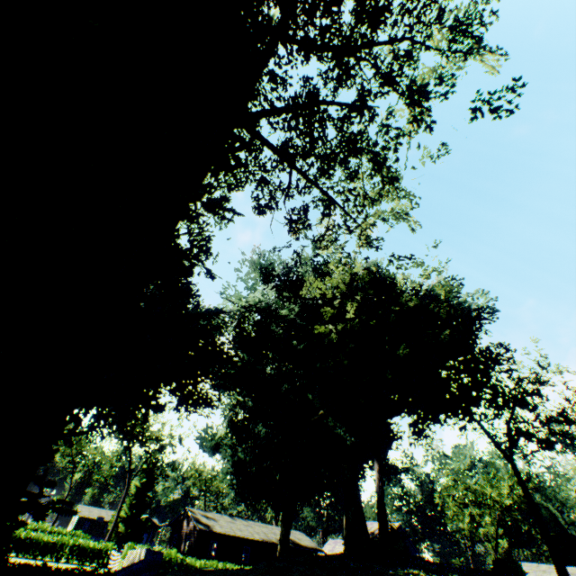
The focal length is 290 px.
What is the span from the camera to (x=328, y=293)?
28484 mm

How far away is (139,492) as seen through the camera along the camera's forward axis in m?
54.1

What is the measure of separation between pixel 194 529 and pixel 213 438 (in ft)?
37.0

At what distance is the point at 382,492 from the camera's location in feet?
75.7

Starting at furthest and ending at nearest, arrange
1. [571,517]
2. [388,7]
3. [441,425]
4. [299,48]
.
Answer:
[571,517] → [441,425] → [388,7] → [299,48]

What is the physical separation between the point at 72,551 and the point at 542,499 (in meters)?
97.6

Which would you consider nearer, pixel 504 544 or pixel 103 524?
pixel 504 544

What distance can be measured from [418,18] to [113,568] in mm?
45854

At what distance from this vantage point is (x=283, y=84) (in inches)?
328

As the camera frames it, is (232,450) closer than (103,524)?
Yes

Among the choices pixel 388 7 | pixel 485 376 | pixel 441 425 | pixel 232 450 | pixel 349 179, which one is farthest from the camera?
pixel 232 450

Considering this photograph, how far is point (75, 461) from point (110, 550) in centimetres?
4720

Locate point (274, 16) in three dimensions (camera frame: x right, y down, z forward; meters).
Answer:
(-0.69, -13.40, 14.22)

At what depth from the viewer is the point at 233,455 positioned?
3672 centimetres

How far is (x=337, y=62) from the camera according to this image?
20.6 feet

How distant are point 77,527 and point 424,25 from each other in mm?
106762

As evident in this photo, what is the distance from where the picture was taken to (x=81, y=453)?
65.6 meters

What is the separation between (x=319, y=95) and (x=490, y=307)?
28.7 m

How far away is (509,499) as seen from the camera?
181 ft

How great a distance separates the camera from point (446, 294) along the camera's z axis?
2516 centimetres

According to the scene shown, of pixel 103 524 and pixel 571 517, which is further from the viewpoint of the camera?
pixel 103 524

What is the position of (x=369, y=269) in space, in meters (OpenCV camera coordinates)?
(9.43, -2.14, 33.34)

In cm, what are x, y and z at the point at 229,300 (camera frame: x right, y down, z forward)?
(-611, 128, 3031)
